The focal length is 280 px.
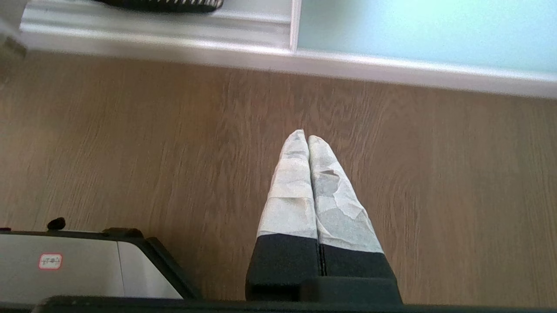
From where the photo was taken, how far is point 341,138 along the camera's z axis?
72.7 centimetres

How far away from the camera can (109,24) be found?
69.9cm

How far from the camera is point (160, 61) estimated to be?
2.495ft

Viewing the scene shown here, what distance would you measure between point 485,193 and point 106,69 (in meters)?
1.047

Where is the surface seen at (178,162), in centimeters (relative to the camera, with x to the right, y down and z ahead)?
(-25.4, 1.1, 70.4)

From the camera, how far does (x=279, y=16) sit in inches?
27.91

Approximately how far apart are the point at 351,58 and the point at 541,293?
73.1cm

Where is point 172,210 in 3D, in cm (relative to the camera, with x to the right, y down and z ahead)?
(-26.1, 12.5, 67.9)

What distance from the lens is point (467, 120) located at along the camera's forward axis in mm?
745

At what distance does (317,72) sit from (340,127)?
15.9 centimetres

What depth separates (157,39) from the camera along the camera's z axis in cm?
69.6

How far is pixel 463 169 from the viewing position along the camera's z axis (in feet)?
2.365

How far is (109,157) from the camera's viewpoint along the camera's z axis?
0.703 metres

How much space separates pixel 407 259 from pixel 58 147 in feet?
2.991

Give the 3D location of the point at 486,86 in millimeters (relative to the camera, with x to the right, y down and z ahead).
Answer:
(547, -190, 736)

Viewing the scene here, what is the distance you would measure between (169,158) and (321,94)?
0.425 meters

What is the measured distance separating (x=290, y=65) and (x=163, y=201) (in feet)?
1.540

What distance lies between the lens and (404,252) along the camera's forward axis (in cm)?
67.9
